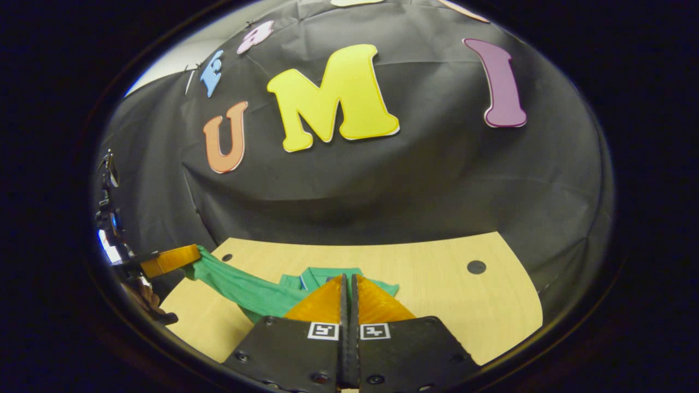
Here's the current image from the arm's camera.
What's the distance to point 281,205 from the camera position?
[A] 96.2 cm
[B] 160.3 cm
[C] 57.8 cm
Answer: C
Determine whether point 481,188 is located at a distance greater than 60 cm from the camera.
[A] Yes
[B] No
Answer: B
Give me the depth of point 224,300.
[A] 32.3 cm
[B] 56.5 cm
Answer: A
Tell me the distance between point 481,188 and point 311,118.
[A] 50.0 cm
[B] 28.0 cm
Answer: A
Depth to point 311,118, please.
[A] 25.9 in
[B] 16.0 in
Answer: B
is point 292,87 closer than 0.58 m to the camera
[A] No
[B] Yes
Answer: B
